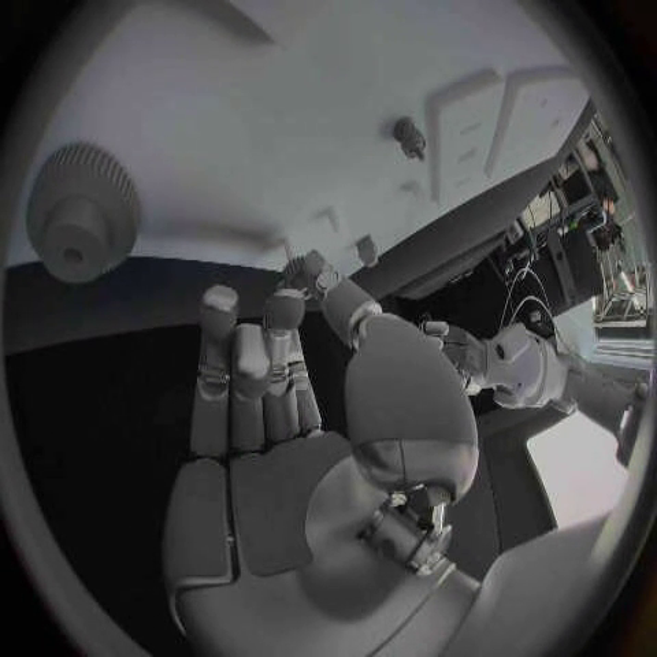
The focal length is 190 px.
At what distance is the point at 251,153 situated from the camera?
0.066 m

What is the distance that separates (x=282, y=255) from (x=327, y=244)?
0.044 metres

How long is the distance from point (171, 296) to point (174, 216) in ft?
0.295

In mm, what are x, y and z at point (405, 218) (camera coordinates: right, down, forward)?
(90, -95, 177)

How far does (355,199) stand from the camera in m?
0.124

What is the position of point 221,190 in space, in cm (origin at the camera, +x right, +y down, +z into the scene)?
(-5.2, -5.5, 7.5)

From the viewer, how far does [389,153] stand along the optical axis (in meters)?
0.092

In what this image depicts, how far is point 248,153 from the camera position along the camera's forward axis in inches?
2.58

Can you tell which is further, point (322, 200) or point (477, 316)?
point (477, 316)

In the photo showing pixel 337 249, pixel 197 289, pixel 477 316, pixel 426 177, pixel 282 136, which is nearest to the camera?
pixel 282 136

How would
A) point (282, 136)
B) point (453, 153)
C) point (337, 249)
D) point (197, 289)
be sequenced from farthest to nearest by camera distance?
point (337, 249)
point (197, 289)
point (453, 153)
point (282, 136)

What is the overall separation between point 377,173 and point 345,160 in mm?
29

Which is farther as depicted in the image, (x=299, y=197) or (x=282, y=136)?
(x=299, y=197)

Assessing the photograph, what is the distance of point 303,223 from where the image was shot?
130mm

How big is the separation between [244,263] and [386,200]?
127 millimetres

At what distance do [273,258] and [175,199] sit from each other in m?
0.093

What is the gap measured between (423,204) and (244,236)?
6.78 inches

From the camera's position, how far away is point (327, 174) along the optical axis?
96 mm

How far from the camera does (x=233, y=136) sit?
55 millimetres

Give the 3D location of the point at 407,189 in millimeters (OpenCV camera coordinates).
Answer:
(70, -92, 130)

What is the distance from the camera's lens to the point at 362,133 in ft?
0.247

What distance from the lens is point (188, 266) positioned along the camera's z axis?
11.5cm

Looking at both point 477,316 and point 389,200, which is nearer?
point 389,200
